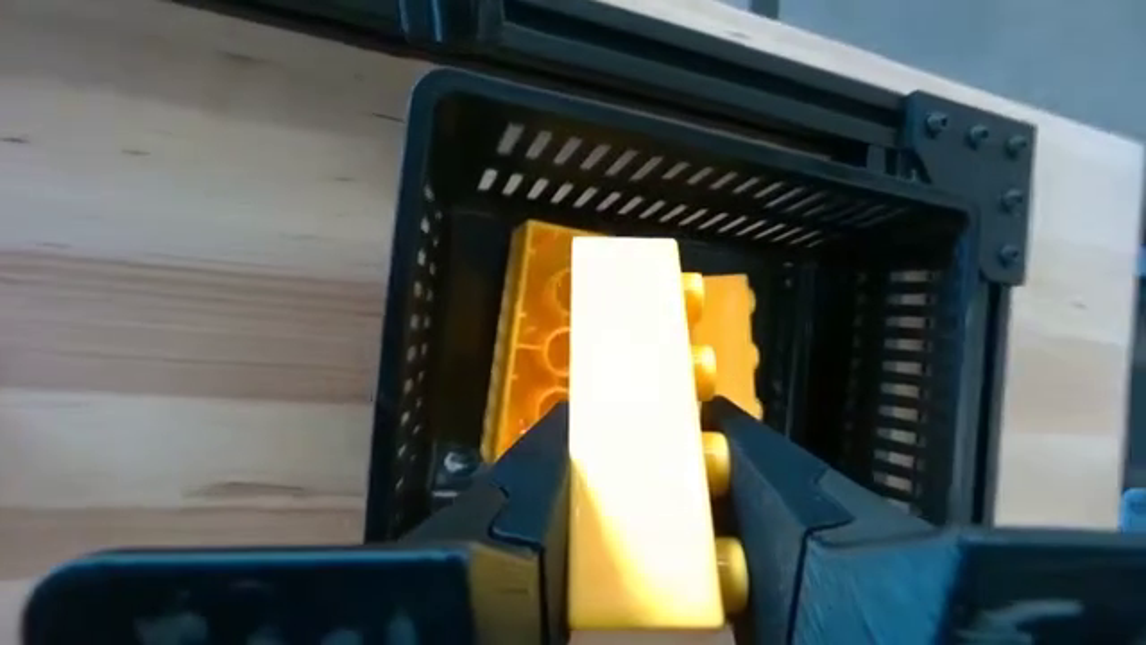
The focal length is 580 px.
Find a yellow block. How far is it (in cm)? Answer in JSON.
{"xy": [641, 543], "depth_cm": 7.6}
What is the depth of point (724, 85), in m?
0.18
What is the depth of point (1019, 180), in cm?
21.4
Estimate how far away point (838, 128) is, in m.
0.19
